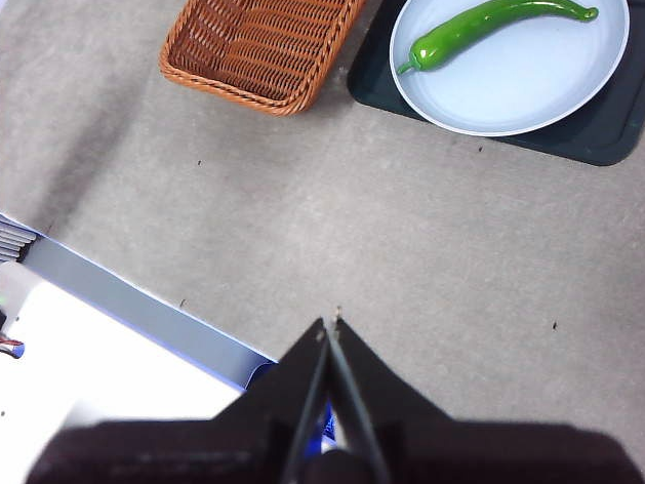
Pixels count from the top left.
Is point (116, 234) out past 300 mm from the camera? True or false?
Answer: True.
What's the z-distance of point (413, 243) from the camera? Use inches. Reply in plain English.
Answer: Point (413, 243) sits 16.4 in from the camera.
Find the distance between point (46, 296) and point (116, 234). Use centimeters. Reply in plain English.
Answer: A string stretched from point (46, 296) to point (116, 234) would measure 11.2 cm.
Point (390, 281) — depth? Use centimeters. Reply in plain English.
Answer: From where the picture was taken, point (390, 281) is about 41.5 cm away.
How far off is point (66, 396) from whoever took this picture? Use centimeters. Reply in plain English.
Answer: The z-distance from the camera to point (66, 396) is 50.0 cm.
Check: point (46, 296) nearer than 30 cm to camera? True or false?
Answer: False.
